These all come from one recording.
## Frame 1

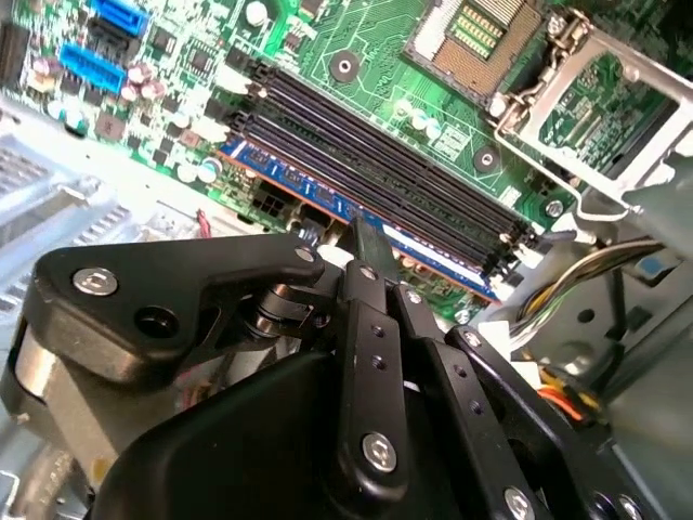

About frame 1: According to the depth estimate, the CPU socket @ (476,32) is 16.8 centimetres from the camera.
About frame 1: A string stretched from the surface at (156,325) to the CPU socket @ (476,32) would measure 16.3 centimetres.
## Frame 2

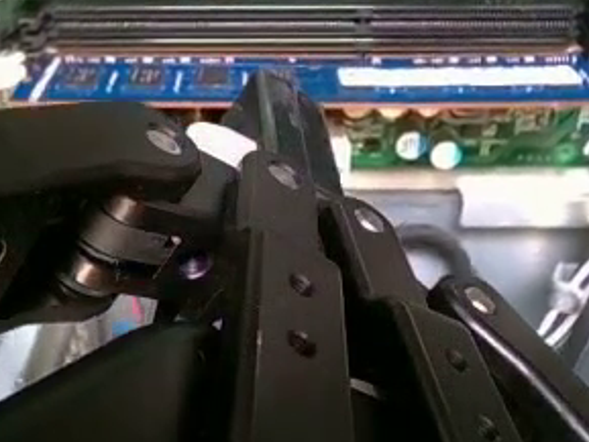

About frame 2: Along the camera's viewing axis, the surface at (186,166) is 10.9 centimetres out.
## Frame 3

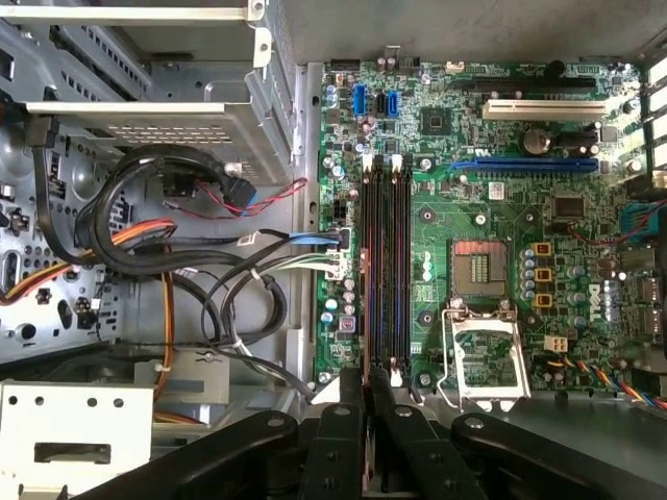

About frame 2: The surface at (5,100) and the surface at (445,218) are 12.9 centimetres apart.
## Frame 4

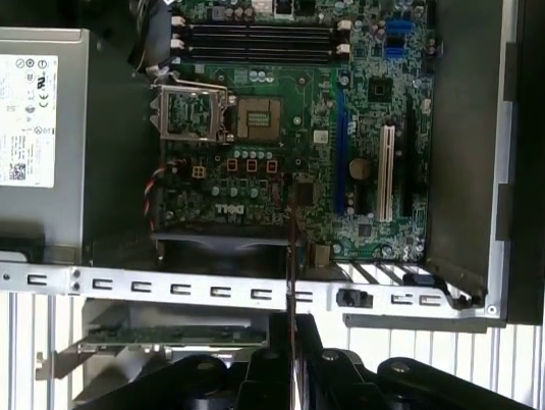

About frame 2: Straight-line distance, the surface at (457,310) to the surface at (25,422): 6.8 centimetres.
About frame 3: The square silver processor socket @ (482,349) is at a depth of 29.5 centimetres.
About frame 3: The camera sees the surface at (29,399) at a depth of 15.3 centimetres.
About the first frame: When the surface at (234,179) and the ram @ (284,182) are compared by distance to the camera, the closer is the ram @ (284,182).
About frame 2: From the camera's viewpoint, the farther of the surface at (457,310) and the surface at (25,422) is the surface at (457,310).
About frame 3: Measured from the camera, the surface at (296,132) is 32.0 centimetres away.
